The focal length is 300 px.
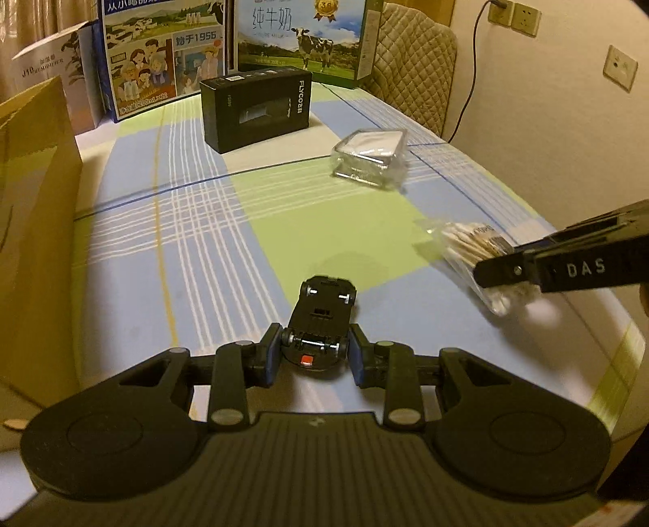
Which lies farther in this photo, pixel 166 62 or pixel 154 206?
pixel 166 62

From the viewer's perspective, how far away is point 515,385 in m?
0.062

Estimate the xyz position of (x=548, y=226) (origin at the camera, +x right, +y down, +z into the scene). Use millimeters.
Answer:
(274, -36, 280)

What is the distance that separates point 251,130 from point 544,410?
349mm

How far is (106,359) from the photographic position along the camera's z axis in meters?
0.147

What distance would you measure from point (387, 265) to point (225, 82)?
0.244m

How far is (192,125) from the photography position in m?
0.365

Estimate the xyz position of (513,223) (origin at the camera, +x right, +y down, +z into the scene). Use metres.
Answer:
(0.211, -0.035, 0.274)

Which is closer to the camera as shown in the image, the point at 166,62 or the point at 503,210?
the point at 503,210

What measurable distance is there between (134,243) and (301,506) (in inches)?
9.33

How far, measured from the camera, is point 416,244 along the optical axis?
23.9cm

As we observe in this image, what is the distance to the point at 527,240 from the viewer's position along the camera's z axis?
258 mm

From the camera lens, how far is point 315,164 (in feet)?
1.024

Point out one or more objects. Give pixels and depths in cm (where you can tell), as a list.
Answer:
- clear plastic box (371,156)
- checked tabletop (365,226): 24.9 cm
- black carton (257,108): 30.5 cm
- upturned black toy car (322,320): 15.1 cm

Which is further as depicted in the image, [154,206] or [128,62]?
[128,62]

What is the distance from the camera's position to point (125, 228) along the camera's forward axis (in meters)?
0.226

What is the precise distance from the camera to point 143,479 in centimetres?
3.6

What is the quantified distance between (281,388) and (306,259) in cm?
9.7
